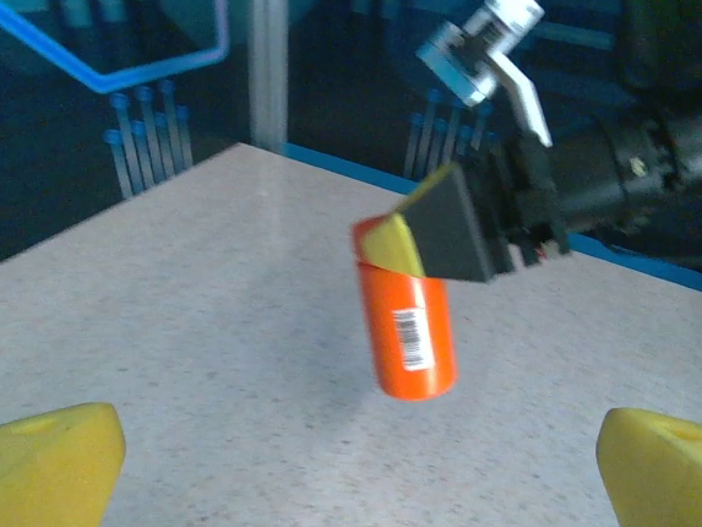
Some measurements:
**how far away is the spot at <418, 202> from the camera in this shot**
around 0.232 m

**how far away is the spot at <331, 345> from the camera in this shot**
around 0.446 m

**how far away is the spot at <161, 208> from the camera in this shot**
around 0.609 m

**how far away is the spot at <609, 76> from the camera in this shot**
around 0.546 m

**how far away is the spot at <189, 168> from the camera in this shot**
around 0.702 m

